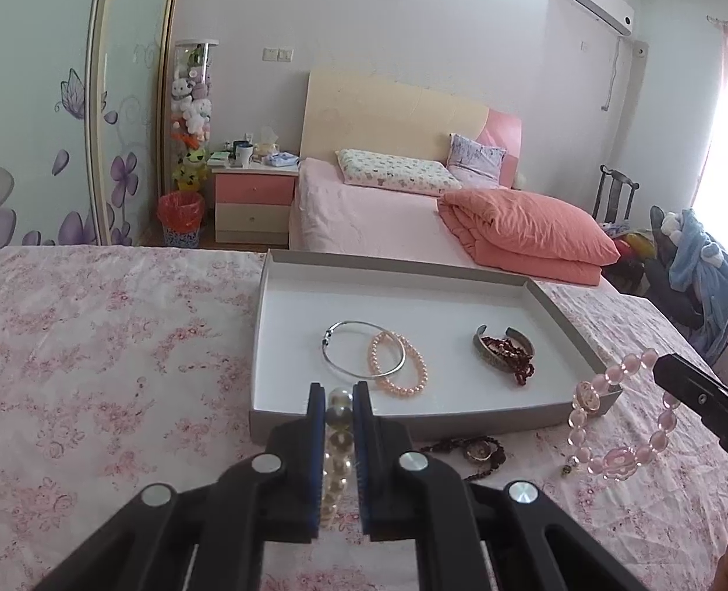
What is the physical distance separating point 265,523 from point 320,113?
216.2 cm

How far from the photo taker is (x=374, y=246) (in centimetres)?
120.8

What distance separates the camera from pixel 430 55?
73.42 inches

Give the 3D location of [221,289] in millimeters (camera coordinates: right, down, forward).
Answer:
(-143, -7, 341)

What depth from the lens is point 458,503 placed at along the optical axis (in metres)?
0.061

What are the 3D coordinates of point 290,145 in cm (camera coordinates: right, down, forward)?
(-43.5, -92.5, 203.1)

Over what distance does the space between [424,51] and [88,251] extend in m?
2.227

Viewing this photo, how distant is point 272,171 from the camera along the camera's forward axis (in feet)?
5.793

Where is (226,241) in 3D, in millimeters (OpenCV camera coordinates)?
(-781, -314, 1924)

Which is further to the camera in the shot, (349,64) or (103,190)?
(349,64)

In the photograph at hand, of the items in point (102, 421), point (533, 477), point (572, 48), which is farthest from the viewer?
point (572, 48)

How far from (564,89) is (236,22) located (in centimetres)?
233.0

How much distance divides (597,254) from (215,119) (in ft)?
6.981

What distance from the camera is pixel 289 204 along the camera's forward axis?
6.172 feet

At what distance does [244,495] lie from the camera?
0.061 m

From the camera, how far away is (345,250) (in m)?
1.154

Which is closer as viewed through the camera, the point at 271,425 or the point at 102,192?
the point at 271,425

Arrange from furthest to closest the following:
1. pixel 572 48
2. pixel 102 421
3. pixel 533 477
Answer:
pixel 572 48 → pixel 533 477 → pixel 102 421

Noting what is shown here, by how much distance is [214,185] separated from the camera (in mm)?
1858

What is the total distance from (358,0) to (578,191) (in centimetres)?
228.5

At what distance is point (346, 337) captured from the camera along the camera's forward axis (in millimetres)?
313

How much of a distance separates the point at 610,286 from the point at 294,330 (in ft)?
5.482
